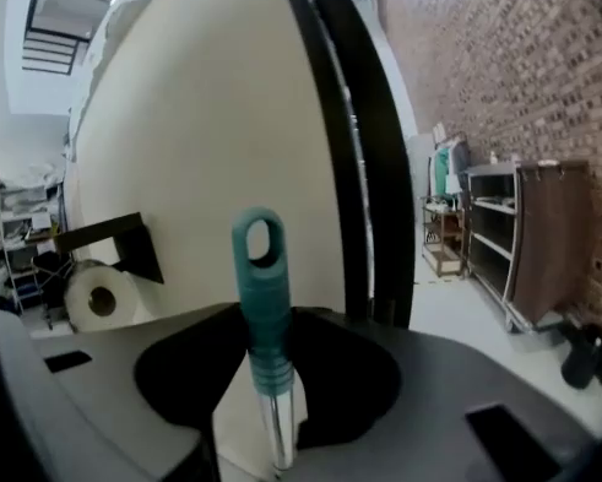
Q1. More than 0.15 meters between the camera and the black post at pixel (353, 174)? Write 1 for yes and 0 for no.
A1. 0

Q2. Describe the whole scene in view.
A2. A wide-angle view shows an indoor room with a large beige panel in the middle and a brick-patterned wall on the right. A paper roll and cluttered shelves are on the left, while a cart with shelves and some hanging clothes stand on the right. In the foreground is a teal handle with a hole in its end and a metallic shaft.

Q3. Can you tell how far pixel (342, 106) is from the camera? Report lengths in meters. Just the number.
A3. 0.082

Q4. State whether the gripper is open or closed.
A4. The gripper is closed around an object.

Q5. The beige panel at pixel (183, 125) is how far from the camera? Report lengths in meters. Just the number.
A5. 0.121

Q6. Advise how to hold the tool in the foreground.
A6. Grip it firmly around its plastic handle.

